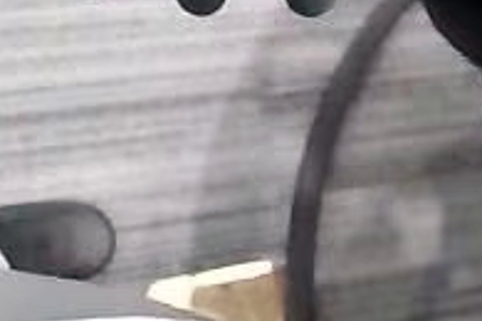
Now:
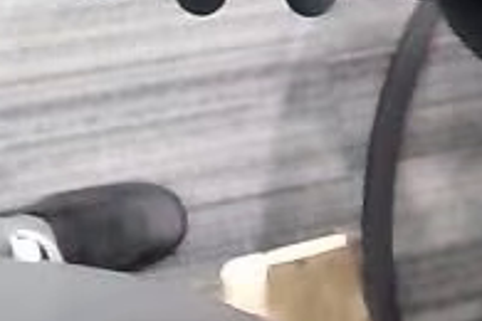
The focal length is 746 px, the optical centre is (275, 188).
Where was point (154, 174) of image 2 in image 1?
[87, 194]
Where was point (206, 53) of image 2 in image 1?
[144, 79]
